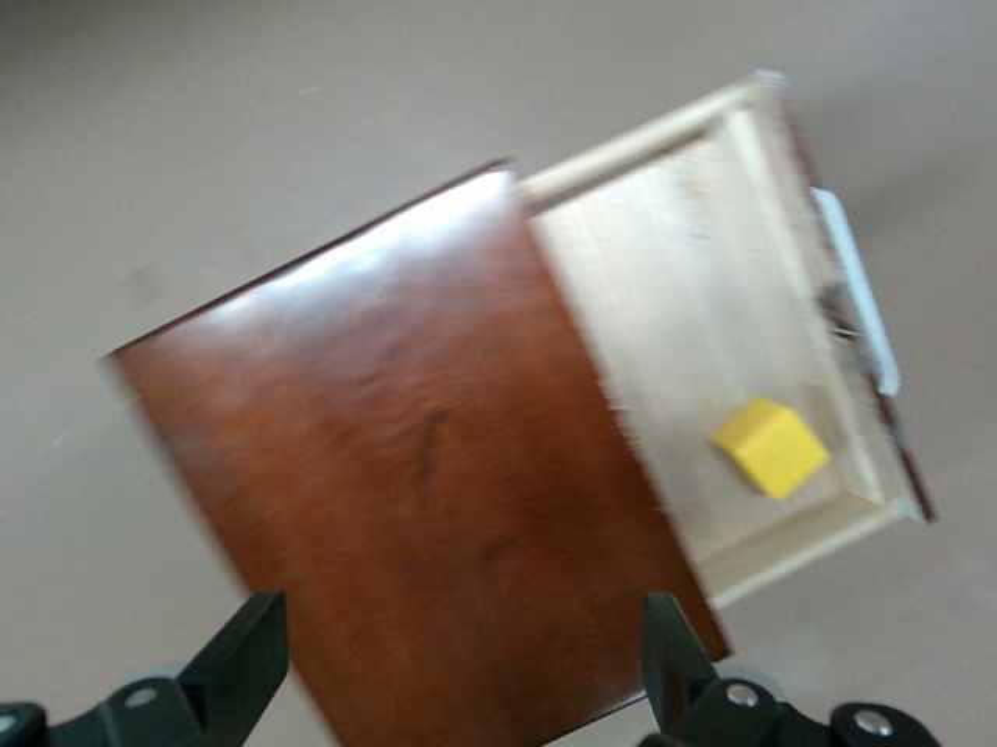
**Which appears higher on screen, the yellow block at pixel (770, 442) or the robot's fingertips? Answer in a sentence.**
In the photo, the yellow block at pixel (770, 442) appears higher than the robot's fingertips.

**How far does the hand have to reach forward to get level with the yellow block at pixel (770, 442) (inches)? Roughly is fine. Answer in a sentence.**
The approach depth from the fingertips to the yellow block at pixel (770, 442) is about 10 in.

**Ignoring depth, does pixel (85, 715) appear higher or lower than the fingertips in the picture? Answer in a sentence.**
In the picture, pixel (85, 715) appears lower than the fingertips.

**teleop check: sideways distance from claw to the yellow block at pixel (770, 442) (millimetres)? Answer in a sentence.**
The sideways correction needed to align the end effector with the yellow block at pixel (770, 442) is 197 mm right.

